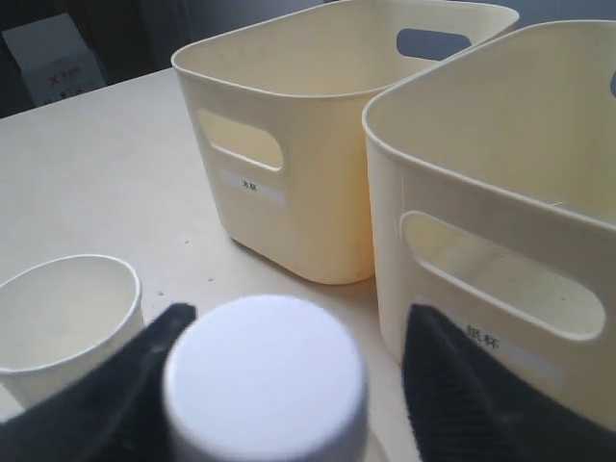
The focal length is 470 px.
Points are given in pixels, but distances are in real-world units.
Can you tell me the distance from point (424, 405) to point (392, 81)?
16.54 inches

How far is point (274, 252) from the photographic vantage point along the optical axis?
0.346m

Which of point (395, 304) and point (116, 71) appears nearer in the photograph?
point (395, 304)

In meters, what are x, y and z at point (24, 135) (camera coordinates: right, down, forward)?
(-0.369, -0.099, 0.626)

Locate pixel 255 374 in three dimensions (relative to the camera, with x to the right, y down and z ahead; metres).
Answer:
(-0.009, 0.028, 0.081)

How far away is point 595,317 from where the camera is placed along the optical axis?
0.960ft

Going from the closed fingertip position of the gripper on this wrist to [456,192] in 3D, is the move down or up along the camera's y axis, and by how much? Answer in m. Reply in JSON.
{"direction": "up", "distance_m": 0.039}

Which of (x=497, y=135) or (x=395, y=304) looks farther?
(x=497, y=135)

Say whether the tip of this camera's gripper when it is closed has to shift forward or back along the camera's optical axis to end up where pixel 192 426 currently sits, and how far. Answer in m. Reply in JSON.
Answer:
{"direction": "back", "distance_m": 0.047}

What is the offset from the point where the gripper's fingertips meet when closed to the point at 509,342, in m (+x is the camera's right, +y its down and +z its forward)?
(0.083, 0.022, 0.075)

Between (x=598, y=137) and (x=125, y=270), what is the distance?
13.36 inches

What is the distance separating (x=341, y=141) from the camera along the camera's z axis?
0.844 ft

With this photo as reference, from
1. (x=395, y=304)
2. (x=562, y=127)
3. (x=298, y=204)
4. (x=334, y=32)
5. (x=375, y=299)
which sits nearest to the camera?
(x=395, y=304)

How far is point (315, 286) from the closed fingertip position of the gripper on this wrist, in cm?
21.9

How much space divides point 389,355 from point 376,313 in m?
0.035

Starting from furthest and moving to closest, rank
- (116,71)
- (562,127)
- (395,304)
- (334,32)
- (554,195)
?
(116,71) > (334,32) > (554,195) > (562,127) > (395,304)

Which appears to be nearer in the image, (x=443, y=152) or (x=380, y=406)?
(x=380, y=406)

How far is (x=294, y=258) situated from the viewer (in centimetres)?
33.2

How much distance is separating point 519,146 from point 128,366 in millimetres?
346

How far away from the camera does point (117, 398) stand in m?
0.075

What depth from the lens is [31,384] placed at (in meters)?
0.192

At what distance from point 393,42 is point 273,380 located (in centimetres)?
44.2

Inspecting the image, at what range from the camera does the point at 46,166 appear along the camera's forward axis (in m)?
0.540

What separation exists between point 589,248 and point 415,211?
0.065 m

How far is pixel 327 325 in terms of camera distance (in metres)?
0.088

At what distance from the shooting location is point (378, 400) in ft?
0.850

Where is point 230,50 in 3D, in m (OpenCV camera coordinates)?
(-0.061, -0.129, 0.382)
